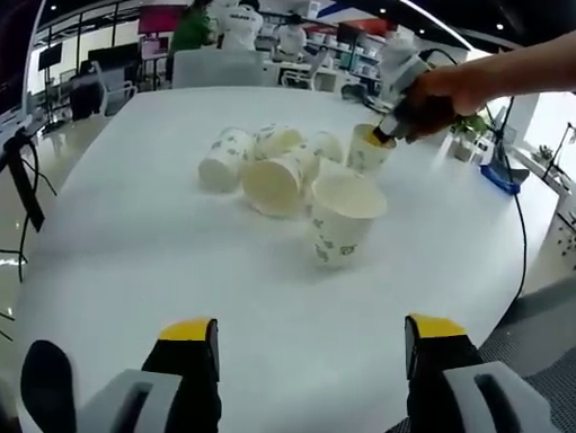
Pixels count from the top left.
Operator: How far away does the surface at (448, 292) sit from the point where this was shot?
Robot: 23.7cm
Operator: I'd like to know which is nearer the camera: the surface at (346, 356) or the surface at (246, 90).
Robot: The surface at (346, 356)
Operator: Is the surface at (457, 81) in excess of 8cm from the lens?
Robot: Yes
